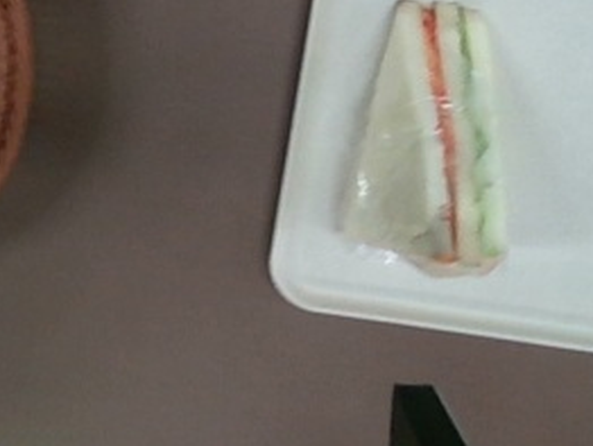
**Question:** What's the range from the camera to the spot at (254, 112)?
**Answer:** The camera is 0.519 metres from the spot at (254, 112).

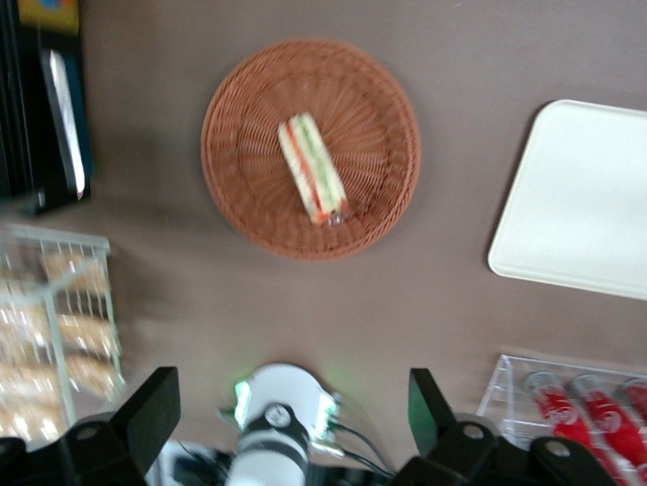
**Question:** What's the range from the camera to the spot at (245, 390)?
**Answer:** The camera is 0.710 metres from the spot at (245, 390).

